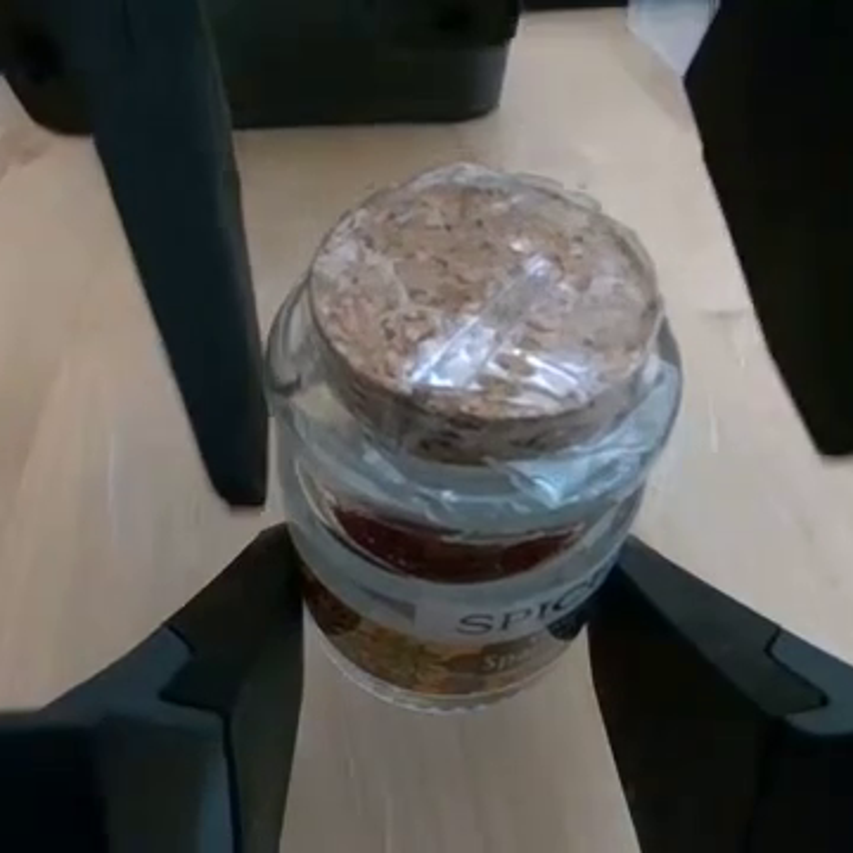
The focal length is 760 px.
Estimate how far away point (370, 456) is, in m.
0.071
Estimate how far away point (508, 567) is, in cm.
7.5
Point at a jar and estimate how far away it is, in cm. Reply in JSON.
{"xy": [477, 358], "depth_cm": 6.7}
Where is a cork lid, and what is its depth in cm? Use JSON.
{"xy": [486, 306], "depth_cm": 7.0}
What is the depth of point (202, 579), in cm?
16.1
